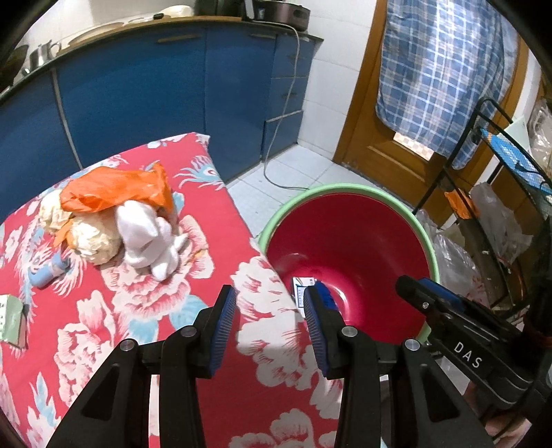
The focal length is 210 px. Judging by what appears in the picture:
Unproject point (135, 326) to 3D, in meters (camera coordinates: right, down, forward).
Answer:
(-0.108, 0.072, 0.133)

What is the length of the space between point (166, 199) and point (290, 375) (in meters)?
0.166

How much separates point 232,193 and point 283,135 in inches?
19.84

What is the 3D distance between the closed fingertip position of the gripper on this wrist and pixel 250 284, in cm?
4.2

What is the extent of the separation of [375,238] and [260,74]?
841mm

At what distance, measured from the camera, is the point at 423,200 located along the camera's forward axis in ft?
1.706

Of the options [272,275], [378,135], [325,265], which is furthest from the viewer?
[378,135]

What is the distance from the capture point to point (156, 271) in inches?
6.00

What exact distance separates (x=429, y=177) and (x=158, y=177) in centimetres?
134.4

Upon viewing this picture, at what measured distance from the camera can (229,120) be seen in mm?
784

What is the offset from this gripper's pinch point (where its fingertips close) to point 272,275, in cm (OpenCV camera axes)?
(0.1, -0.2, 4.5)

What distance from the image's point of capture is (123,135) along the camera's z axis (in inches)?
17.84

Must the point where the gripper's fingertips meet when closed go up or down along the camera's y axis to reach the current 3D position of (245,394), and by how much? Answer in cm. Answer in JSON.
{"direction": "down", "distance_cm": 7.5}

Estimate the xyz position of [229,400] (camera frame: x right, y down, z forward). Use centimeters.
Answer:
(-2.9, 11.4, 11.2)

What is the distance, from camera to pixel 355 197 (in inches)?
11.34

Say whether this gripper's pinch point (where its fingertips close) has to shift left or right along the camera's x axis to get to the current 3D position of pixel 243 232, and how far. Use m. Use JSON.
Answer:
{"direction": "left", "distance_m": 0.026}

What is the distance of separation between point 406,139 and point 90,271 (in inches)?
53.65

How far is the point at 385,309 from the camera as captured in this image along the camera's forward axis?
333 mm

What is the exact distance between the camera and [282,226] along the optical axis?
26.8 cm

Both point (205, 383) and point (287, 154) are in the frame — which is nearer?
point (205, 383)

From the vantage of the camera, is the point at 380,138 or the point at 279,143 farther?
the point at 279,143

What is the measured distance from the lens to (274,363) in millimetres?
133

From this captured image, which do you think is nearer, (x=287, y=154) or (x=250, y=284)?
(x=250, y=284)

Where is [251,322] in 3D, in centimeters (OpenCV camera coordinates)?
(-1.5, 6.5, 15.0)

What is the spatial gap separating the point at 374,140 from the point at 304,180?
1.641 feet

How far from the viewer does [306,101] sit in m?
1.147

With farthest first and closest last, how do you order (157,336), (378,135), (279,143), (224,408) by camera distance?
(279,143)
(378,135)
(157,336)
(224,408)
